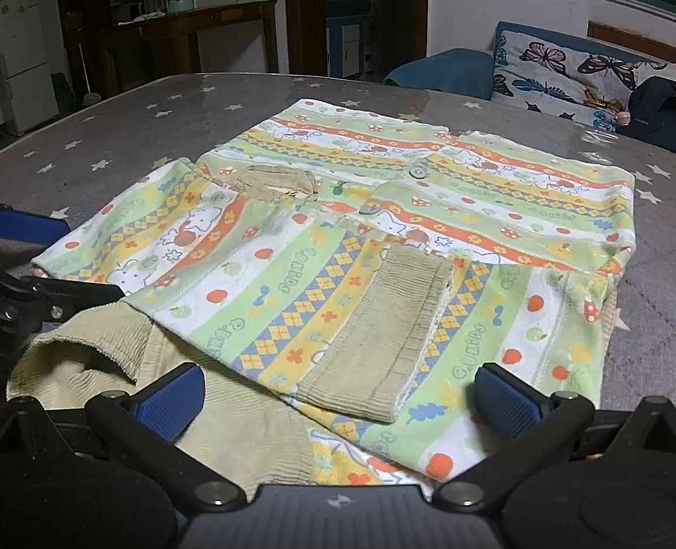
1. Camera-to-point at (258, 202) range?
Its depth is about 0.237 m.
2. Looking at this photo, what's the depth of the point at (250, 129)?
Depth: 0.362 m.
3. What is the depth value of the point at (572, 144)?
About 0.360 m from the camera.
4. What's the range from the camera to the point at (214, 294)?
About 0.173 m from the camera.
5. The point at (114, 250) and the point at (587, 481): distance?
Just about 0.232 m.
6. Distance of the point at (158, 81) from the lens?
I'd say 0.663 m.
7. Along the viewing direction, how far away is the point at (587, 481)?
The camera is 0.052 m from the point at (587, 481).
